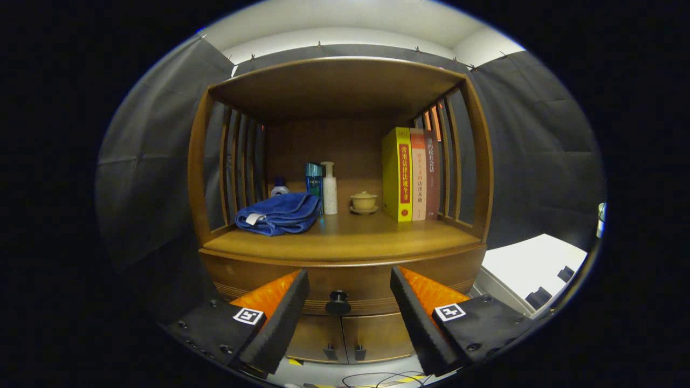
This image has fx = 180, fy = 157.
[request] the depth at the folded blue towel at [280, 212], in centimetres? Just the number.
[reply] 39.1
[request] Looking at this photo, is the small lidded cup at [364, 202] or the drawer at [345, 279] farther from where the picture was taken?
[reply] small lidded cup
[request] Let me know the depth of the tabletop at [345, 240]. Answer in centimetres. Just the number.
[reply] 35.4
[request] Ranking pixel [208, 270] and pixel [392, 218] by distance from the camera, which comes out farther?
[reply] pixel [392, 218]
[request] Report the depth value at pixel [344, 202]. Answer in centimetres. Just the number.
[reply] 65.5
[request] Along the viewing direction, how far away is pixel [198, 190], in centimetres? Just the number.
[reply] 27.2
